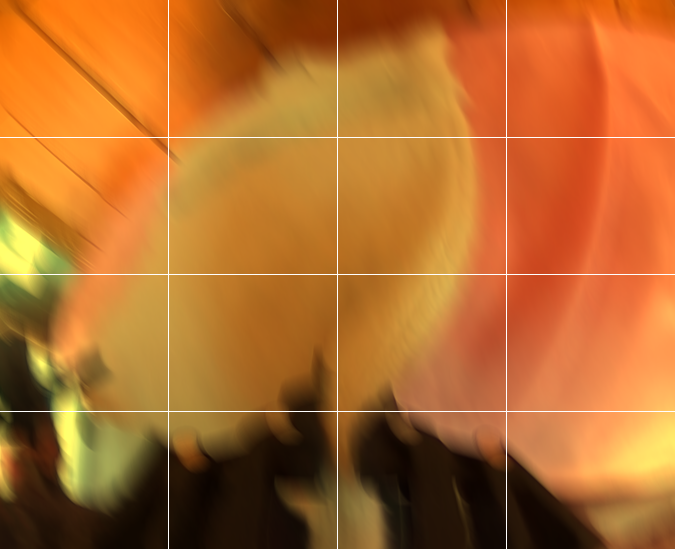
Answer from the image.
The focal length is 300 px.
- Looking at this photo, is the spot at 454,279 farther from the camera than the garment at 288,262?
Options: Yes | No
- No
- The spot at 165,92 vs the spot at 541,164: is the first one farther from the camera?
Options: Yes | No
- Yes
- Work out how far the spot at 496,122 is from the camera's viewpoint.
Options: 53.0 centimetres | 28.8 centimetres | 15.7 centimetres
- 15.7 centimetres
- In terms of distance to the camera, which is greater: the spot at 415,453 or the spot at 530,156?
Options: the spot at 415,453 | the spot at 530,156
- the spot at 530,156
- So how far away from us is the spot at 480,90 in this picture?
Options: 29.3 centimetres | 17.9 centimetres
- 17.9 centimetres
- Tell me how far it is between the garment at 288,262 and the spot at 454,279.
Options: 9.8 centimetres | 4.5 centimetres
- 9.8 centimetres
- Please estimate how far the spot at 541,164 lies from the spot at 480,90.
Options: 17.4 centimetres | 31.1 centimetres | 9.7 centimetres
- 9.7 centimetres
